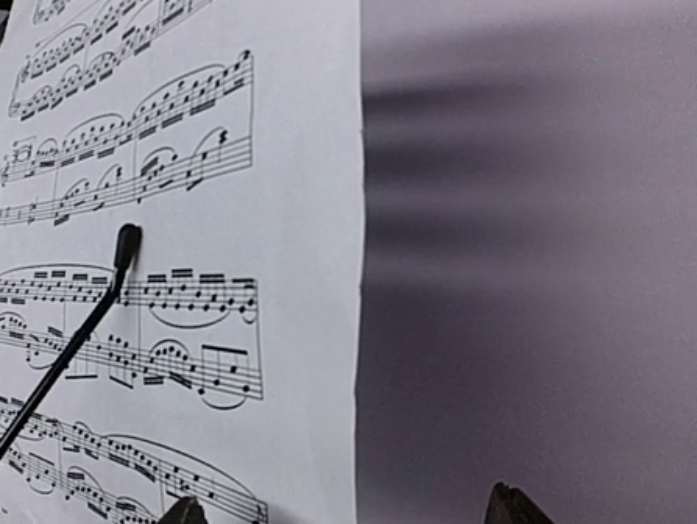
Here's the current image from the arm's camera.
### Pixel (3, 401) is how far from the camera? Report lengths in centimetres. Roughly is fine. Answer in JSON.
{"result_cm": 17}

### In this picture, how far from the camera is pixel (428, 230)? Report lengths in centimetres. Roughly is fine. Answer in JSON.
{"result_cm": 52}

### how about pixel (167, 97), is it farther than 6 centimeters from the camera
Answer in JSON.
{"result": true}

